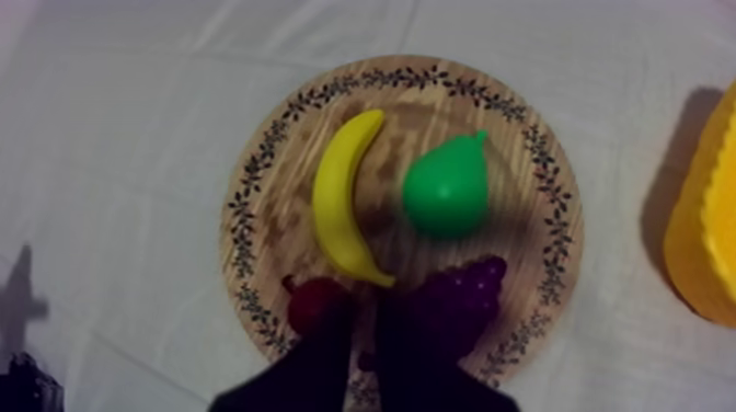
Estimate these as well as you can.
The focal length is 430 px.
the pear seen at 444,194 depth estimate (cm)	30
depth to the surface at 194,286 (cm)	37
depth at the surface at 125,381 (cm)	36
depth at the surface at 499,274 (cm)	29
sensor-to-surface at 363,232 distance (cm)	35
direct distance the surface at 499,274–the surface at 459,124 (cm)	14
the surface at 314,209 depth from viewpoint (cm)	33
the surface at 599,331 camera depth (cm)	31
